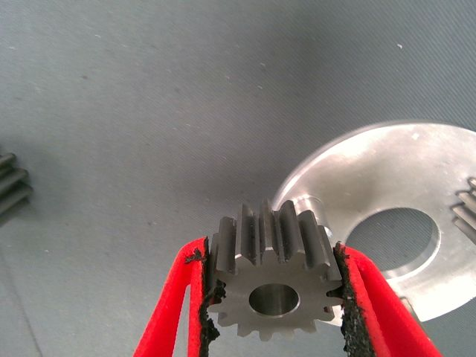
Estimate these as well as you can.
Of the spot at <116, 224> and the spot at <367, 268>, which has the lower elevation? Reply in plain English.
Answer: The spot at <116, 224> is lower.
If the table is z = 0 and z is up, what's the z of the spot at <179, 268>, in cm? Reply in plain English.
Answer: It's 7.8 cm up.
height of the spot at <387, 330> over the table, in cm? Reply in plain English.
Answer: It's 9.0 cm up.
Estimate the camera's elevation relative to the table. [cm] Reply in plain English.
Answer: The camera is at 13.7 cm.
